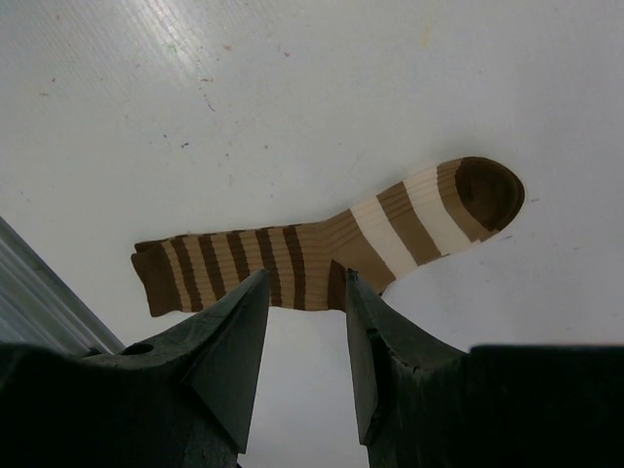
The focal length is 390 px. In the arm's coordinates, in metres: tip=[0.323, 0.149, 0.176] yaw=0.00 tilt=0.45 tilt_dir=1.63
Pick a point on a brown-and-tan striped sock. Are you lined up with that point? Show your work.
Brown-and-tan striped sock: pixel (453, 205)
Going straight down, the gripper lands at: (321, 169)
Offset right in the picture ≈ 0.102 m
Offset up in the picture ≈ -0.024 m
Picture right, in the arm's axes = (cos(yaw), sin(yaw)) = (cos(0.00), sin(0.00)) = (1.000, 0.000)
Picture up, in the arm's axes = (-sin(yaw), cos(yaw)) = (0.000, 1.000)
Move = offset right * picture right + offset up * picture up = 0.102 * (1.000, 0.000) + (-0.024) * (0.000, 1.000) = (0.102, -0.024) m
New position = tip + move = (0.323, 0.149) + (0.102, -0.024) = (0.425, 0.125) m
Distance to move = sqrt(0.102^2 + (-0.024)^2) = 0.105 m
Lined up (within 0.02 m)? 0.105 >= 0.02, so no
